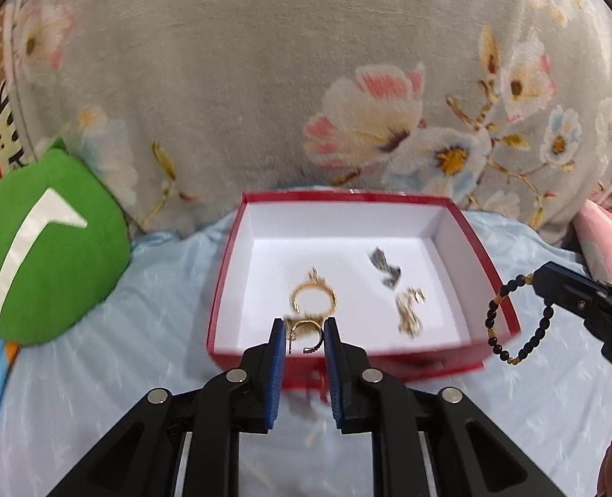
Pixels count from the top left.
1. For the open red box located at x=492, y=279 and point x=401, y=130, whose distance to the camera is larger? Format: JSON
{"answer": "point x=401, y=130"}
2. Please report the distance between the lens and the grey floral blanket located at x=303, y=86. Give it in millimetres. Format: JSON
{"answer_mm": 299}
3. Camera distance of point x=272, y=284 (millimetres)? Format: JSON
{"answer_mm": 365}
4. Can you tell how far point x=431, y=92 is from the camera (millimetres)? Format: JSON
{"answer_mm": 305}
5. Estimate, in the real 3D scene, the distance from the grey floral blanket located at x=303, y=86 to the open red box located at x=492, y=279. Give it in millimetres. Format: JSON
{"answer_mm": 347}
